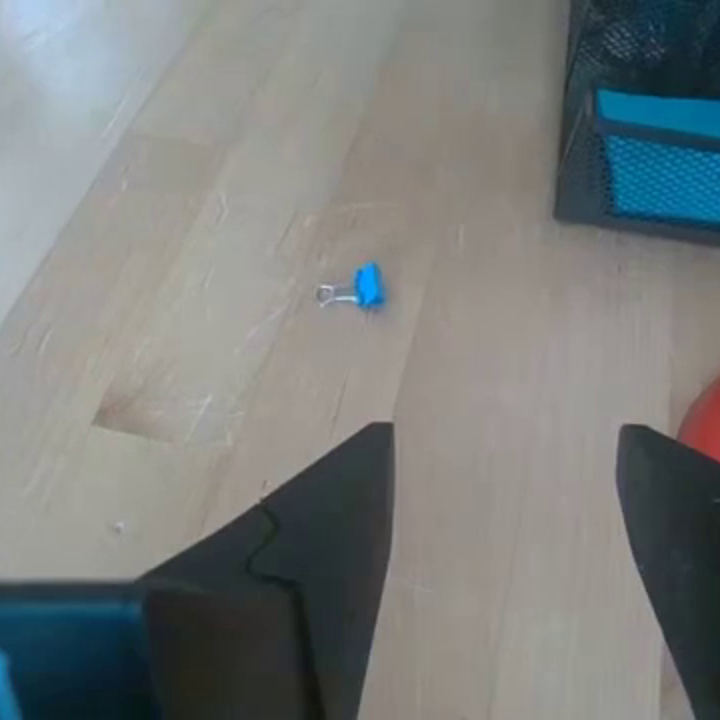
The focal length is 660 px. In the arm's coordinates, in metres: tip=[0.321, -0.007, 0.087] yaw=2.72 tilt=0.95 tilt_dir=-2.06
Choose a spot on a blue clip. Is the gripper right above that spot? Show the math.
Blue clip: at (355, 291)
Where the gripper would land: (438, 607)
Offset right in the picture ≈ -0.032 m
Offset up in the picture ≈ 0.112 m
Picture right, in the arm's axes = (cos(yaw), sin(yaw)) = (cos(2.72), sin(2.72)) = (-0.912, 0.409)
Picture up, in the arm's axes = (-sin(yaw), cos(yaw)) = (-0.409, -0.912)
Move = offset right · picture right + offset up · picture up = -0.032 · (-0.912, 0.409) + 0.112 · (-0.409, -0.912) = (-0.017, -0.115) m
Target = tip + move = (0.321, -0.007) + (-0.017, -0.115) = (0.304, -0.122) m
Distance to move = √((-0.017)² + (-0.115)²) = 0.116 m
Lined up (within 0.02 m)? 0.116 ≥ 0.02, so no
